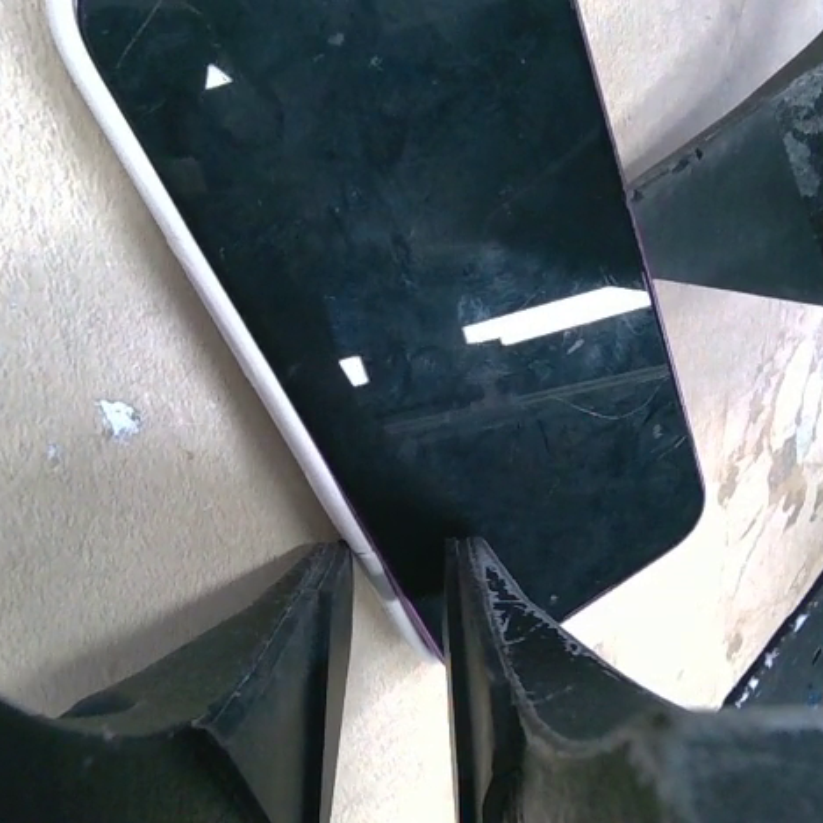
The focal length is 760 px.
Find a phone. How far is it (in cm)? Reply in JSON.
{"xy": [364, 144], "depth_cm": 11.5}
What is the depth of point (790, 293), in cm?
17.8
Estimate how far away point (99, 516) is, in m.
0.119
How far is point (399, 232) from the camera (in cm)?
12.2
